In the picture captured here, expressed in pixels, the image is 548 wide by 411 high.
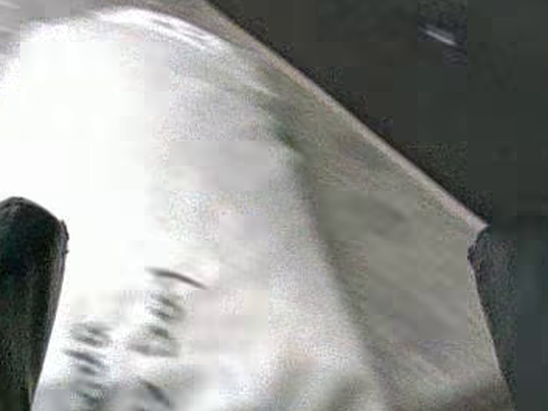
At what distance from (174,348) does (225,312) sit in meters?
0.043

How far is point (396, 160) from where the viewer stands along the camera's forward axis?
2.971 ft

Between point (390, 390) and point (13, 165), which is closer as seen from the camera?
point (13, 165)

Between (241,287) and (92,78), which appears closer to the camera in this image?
(241,287)

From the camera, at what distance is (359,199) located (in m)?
0.815

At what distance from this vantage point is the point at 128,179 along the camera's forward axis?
474 millimetres

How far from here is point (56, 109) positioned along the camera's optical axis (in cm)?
53.5

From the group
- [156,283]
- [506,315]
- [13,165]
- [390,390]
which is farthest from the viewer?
[390,390]

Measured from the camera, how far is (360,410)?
17.95 inches

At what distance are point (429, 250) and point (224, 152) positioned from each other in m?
0.324

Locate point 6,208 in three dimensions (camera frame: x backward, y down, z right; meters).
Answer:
(-0.089, 0.000, -0.039)

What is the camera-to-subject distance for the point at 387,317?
2.113 feet

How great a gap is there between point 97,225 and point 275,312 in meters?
0.138

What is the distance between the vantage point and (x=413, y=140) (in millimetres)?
902

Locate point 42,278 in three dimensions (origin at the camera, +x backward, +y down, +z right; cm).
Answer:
(-8.9, 1.1, -3.4)

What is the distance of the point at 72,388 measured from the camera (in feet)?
1.265

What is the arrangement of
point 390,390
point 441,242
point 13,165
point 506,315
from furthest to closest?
point 441,242 > point 390,390 > point 13,165 > point 506,315

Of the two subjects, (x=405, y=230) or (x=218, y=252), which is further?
(x=405, y=230)

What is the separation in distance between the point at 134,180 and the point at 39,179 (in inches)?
2.76

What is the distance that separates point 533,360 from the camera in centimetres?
9.0

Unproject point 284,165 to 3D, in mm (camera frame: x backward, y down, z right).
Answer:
(-578, -37, 9)

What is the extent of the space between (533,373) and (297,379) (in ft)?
1.156

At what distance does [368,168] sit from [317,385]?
485 mm
